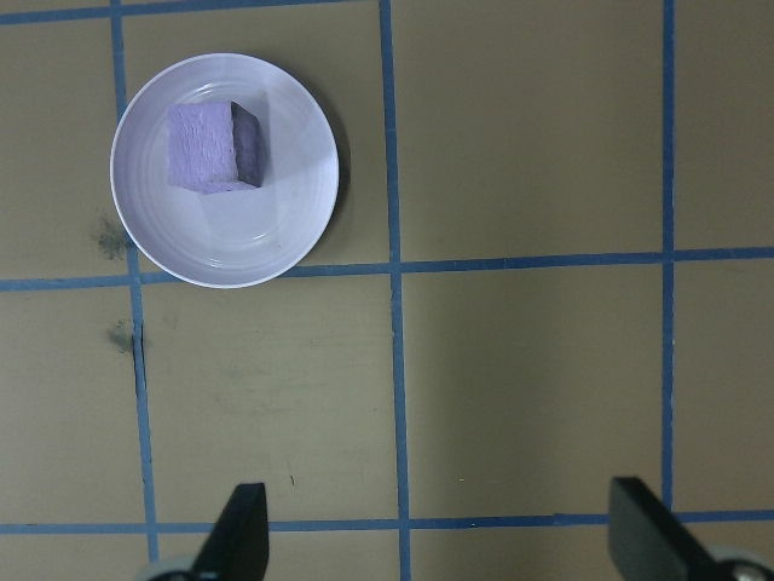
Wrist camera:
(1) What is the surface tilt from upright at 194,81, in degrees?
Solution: 50 degrees
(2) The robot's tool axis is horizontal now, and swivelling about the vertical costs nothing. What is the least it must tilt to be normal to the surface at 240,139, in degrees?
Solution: 7 degrees
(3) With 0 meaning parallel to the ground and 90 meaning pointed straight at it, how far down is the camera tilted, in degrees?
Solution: 84 degrees
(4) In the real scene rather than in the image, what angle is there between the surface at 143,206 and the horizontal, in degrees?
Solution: 32 degrees
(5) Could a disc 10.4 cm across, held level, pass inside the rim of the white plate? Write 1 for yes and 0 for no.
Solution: 1
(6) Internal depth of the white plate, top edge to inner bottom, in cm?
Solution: 2.3 cm
